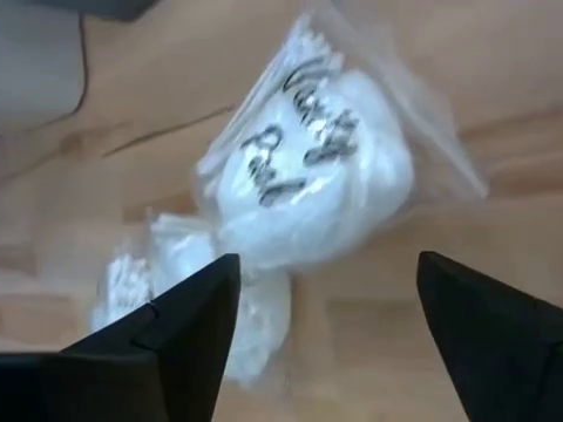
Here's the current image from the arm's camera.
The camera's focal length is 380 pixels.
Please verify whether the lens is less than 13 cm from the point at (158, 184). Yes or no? no
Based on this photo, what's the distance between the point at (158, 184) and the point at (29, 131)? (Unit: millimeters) 161 mm
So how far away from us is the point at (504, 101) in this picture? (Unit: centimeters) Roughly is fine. 11 cm
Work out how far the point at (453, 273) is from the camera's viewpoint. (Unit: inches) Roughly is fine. 4 in
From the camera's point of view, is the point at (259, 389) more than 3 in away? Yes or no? yes
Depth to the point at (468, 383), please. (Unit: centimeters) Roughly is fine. 9 cm
